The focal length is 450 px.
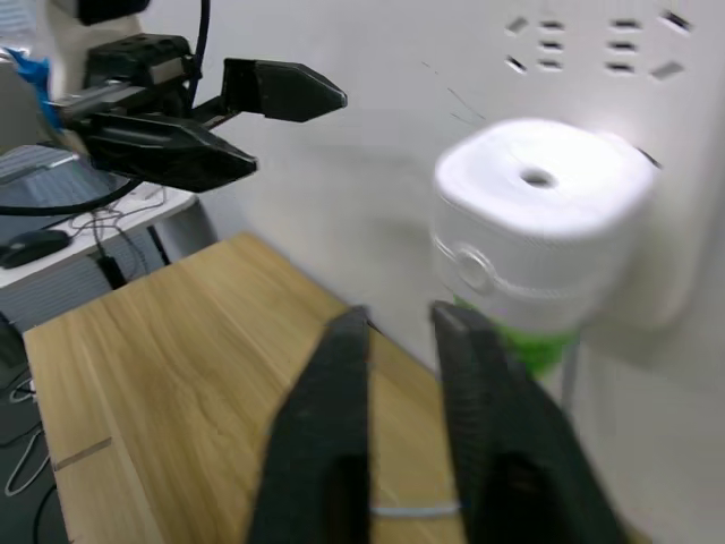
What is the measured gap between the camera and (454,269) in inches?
6.88

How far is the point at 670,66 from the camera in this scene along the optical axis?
15.3 cm

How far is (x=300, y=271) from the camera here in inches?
24.45

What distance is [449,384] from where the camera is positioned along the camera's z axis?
7.8cm

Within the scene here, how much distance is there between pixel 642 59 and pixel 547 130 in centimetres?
4.0

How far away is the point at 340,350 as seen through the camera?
0.08m

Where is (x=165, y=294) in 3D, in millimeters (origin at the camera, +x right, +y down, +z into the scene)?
(-260, 28, 565)

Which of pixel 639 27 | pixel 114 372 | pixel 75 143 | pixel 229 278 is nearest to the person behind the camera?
pixel 639 27

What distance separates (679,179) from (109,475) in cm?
43.7

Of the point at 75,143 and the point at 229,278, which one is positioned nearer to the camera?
the point at 75,143

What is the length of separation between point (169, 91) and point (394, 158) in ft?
0.56

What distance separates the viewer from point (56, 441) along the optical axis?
0.39 m

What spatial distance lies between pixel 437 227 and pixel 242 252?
0.50 meters

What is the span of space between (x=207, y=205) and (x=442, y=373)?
903 mm

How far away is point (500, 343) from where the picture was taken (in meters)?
0.08

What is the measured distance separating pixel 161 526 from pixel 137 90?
0.996ft

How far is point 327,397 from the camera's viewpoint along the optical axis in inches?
2.72

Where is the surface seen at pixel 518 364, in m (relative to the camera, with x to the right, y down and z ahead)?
(0.026, 0.016, 0.075)

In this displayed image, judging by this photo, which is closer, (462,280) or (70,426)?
(462,280)

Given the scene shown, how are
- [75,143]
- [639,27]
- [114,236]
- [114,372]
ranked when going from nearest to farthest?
[639,27], [75,143], [114,372], [114,236]

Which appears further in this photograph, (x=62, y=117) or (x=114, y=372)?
(x=114, y=372)

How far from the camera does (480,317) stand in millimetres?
87

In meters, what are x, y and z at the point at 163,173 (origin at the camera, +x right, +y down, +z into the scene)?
(-0.084, -0.041, 0.181)
